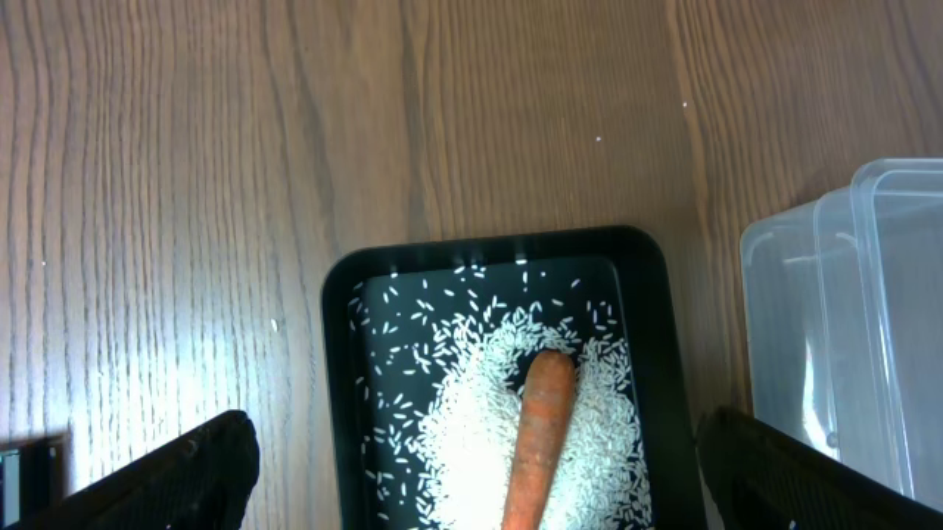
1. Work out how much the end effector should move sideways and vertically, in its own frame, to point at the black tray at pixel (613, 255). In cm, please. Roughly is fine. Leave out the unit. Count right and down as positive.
(9, 5)
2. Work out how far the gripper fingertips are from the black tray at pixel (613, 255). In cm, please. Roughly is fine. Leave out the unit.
22
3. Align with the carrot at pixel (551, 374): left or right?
right
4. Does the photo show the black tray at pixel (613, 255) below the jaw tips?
no
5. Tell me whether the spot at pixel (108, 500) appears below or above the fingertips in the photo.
below
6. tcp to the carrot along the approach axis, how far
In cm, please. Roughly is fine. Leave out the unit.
14
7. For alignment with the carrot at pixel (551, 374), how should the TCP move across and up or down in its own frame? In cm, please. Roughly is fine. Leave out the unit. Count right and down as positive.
(4, 10)
